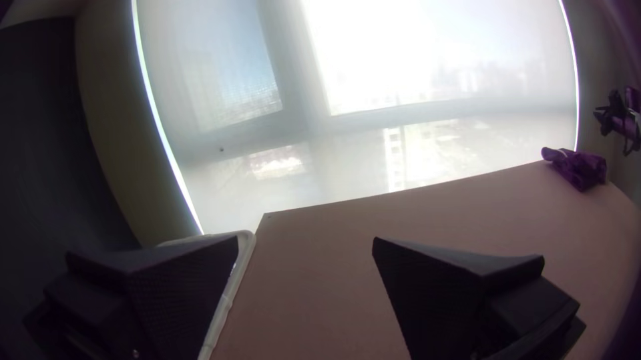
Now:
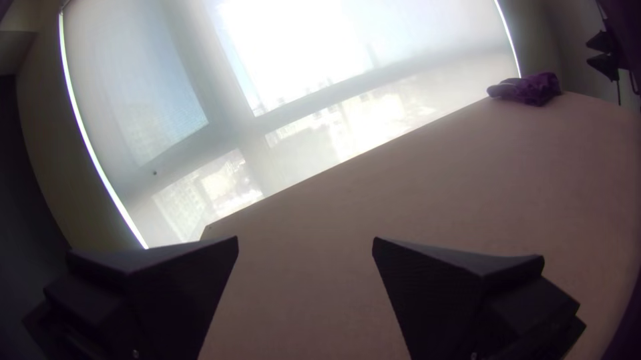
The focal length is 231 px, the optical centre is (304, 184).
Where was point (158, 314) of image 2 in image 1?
on the gripper
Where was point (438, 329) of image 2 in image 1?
on the gripper
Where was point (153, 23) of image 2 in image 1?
out of view
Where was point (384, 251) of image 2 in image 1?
on the gripper
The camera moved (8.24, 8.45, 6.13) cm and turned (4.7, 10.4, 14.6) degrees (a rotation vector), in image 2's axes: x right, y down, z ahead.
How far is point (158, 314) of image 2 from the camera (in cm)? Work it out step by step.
Same point in image 1: it moves with the camera, so can't triangulate
Depth by eye ≈ 4.8 cm
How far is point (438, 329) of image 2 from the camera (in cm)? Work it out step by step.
Same point in image 1: it moves with the camera, so can't triangulate
Depth by eye ≈ 5.3 cm
